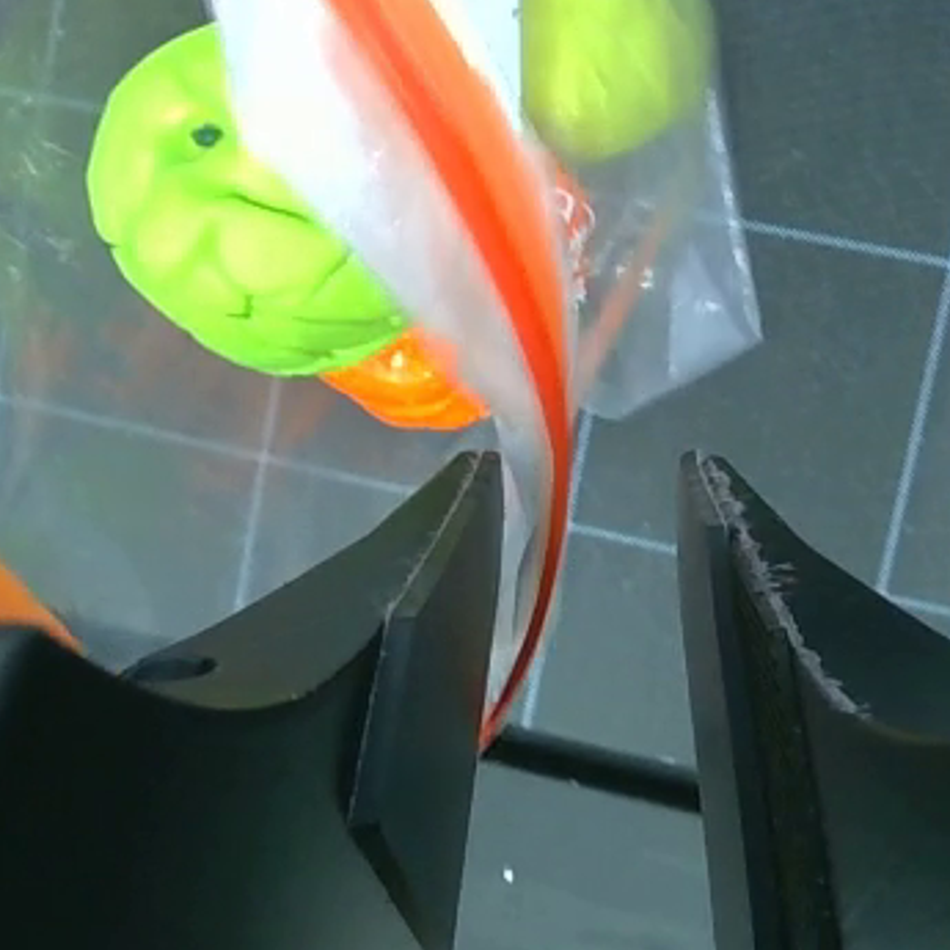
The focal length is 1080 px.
How far laterally do the gripper fingers have to travel to be aligned with the bag seen at <285, 6>?

That's 3.2 cm left.

Distance from the jaw tips to the bag seen at <285, 6> along the approach axis?

Estimated 2.1 cm.

